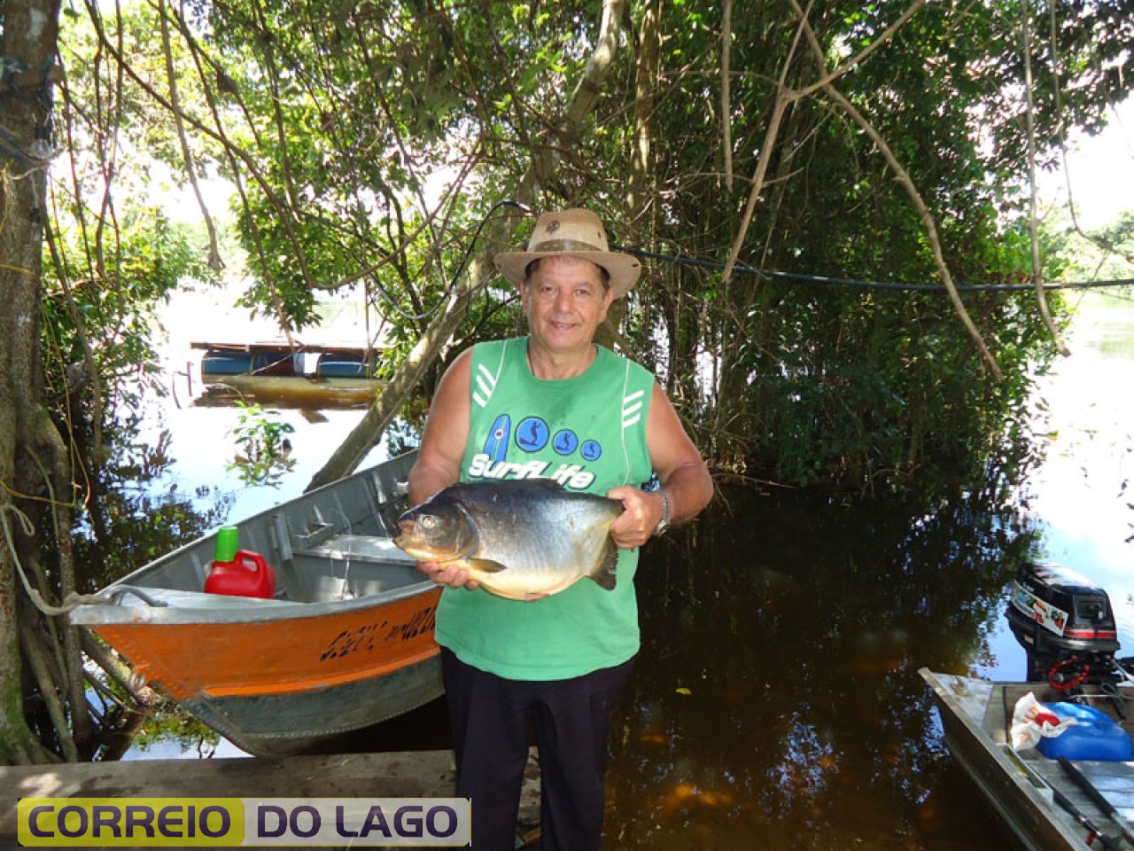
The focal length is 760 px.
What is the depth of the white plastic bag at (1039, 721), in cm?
361.3
